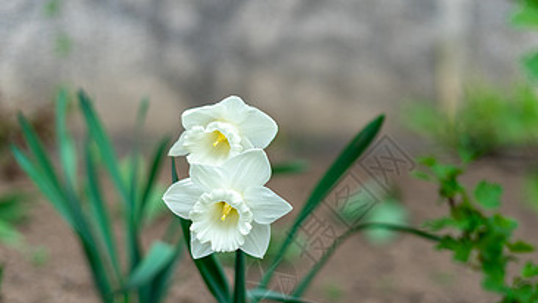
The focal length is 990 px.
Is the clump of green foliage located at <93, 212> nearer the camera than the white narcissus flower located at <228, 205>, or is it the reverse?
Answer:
white narcissus flower
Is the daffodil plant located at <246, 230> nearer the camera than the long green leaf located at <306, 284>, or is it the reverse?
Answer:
daffodil plant
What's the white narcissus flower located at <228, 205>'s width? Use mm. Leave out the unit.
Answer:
74
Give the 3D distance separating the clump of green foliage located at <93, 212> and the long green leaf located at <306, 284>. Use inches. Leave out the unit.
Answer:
10.1
